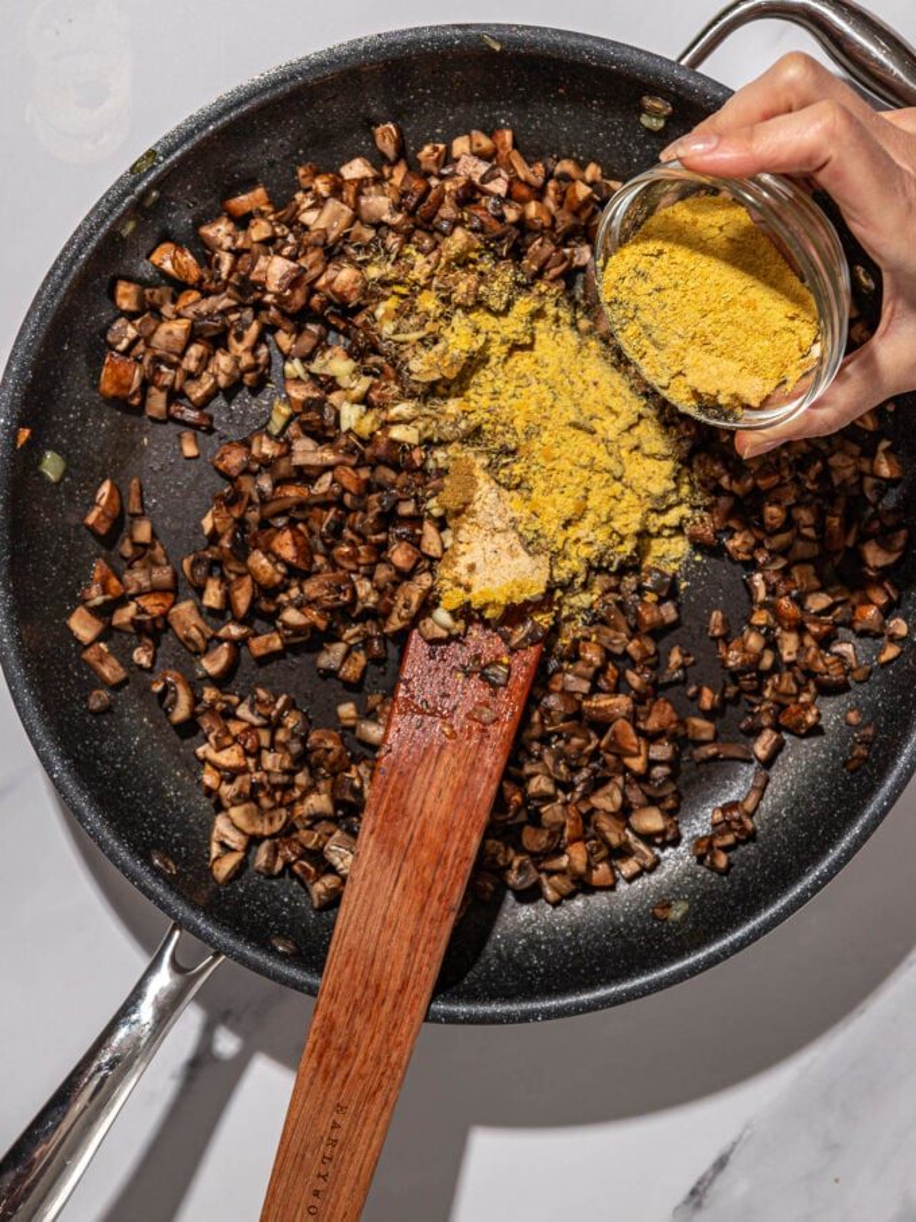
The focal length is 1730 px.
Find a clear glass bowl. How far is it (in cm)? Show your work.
Pixel: (784, 232)
Edges: (660, 165), (838, 367)
Apparent span = √((838 − 660)² + (367 − 165)²) = 269 px
Physical span ≈ 7.6 cm
Depth = focal length × physical span ÷ apparent span = 1730 × 7.6 ÷ 269 = 48.9 cm
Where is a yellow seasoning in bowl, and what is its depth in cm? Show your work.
Pixel: (710, 307)
Edges: (640, 227), (780, 388)
Apparent span = √((780 − 640)² + (388 − 227)²) = 213 px
Physical span ≈ 6.1 cm
Depth = focal length × physical span ÷ apparent span = 1730 × 6.1 ÷ 213 = 49.5 cm
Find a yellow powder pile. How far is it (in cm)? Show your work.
Pixel: (566, 438)
Edges: (477, 306), (663, 565)
Apparent span = √((663 − 477)² + (565 − 306)²) = 319 px
Physical span ≈ 9.6 cm
Depth = focal length × physical span ÷ apparent span = 1730 × 9.6 ÷ 319 = 52.1 cm
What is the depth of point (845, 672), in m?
0.56
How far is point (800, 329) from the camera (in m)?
0.49
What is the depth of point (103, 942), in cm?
57.7
